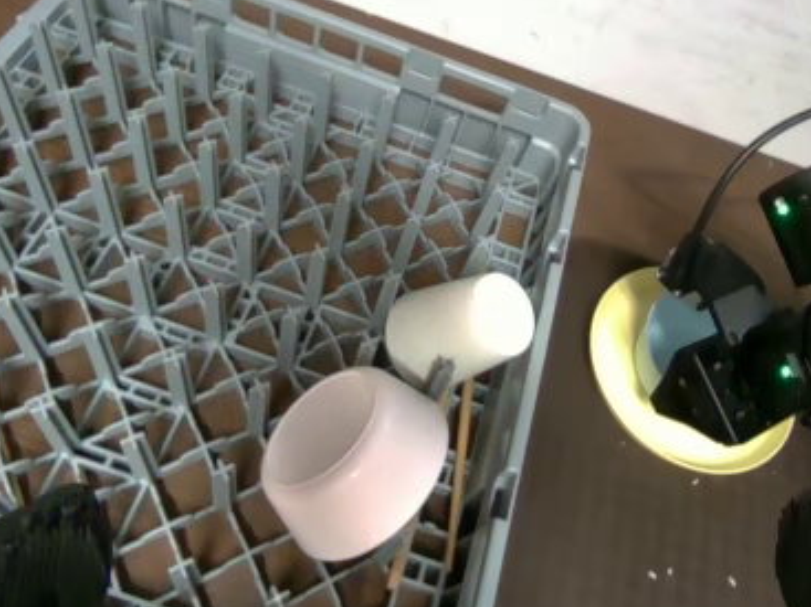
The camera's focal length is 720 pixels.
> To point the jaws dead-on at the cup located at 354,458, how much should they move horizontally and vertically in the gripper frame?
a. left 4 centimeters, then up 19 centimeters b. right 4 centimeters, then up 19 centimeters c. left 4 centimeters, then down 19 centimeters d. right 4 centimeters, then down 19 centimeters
c
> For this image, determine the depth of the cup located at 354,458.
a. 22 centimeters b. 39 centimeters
b
